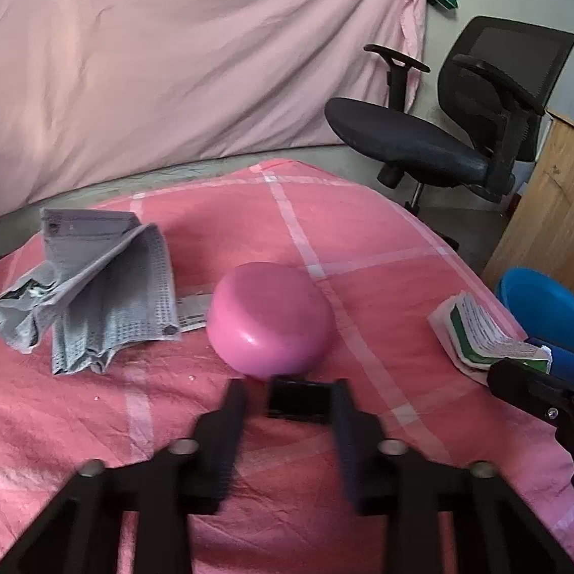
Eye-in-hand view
Grasp planning: width of the pink bowl? Tell me briefly. Something like 2.0 inches.
I'm trying to figure out if the pink sheet at (268, 535) or the pink bowl is closer to the camera. Which? Tell me briefly. The pink sheet is nearer.
How far are the pink bowl at (271, 323) and the pink sheet at (268, 535) from each other? Tell me briefly. About 3.1 inches.
